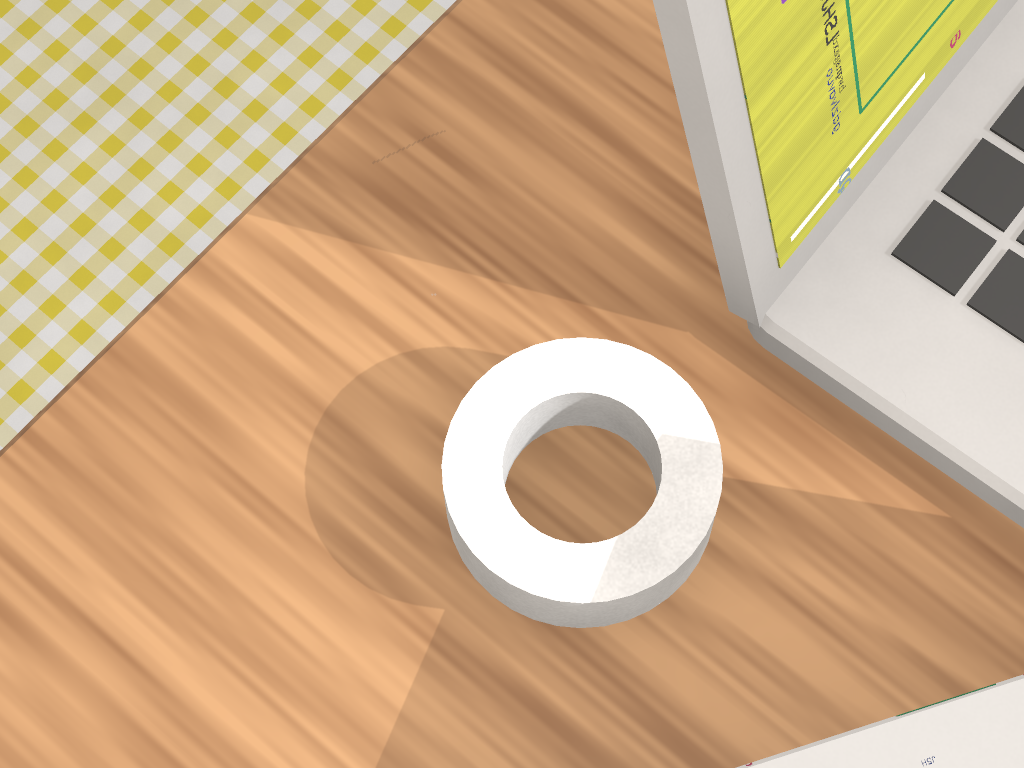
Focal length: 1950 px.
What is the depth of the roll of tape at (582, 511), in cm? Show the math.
Actual size ~ 5.9 cm
Edge pixels: (582, 337), (582, 627)
Size in the image = 627 - 337 = 290 px
Depth = focal length * actual size / size in the image = 1950 * 5.9 / 290 = 39.7 cm
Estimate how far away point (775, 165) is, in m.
0.379
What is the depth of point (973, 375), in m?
0.403
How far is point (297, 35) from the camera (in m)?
1.171
